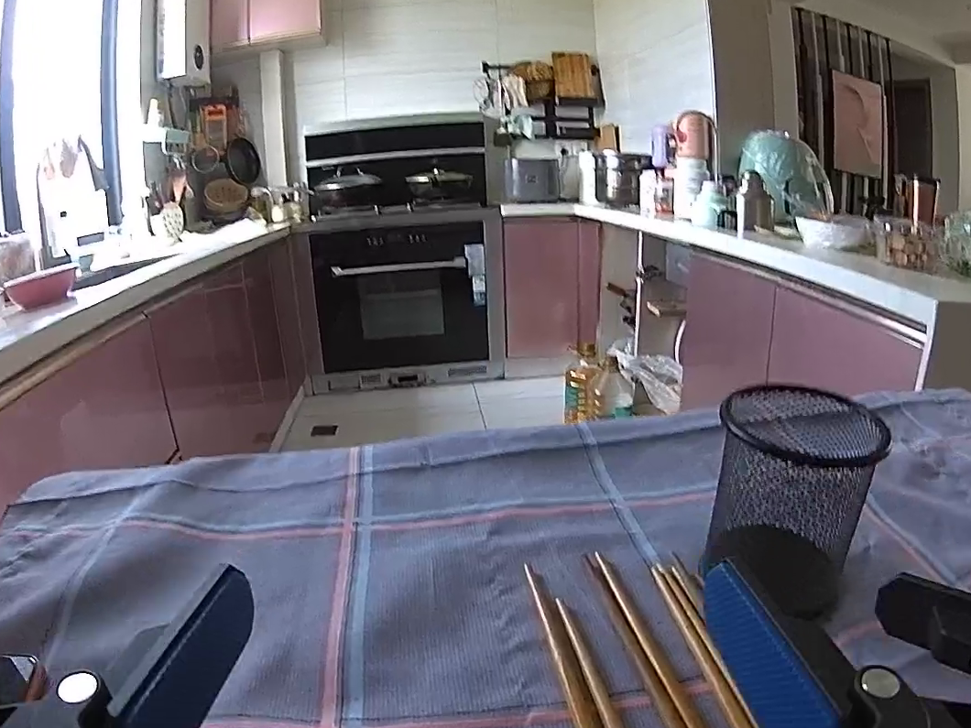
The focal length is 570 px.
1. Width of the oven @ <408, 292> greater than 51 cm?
yes
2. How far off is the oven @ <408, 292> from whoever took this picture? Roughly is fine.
240 cm
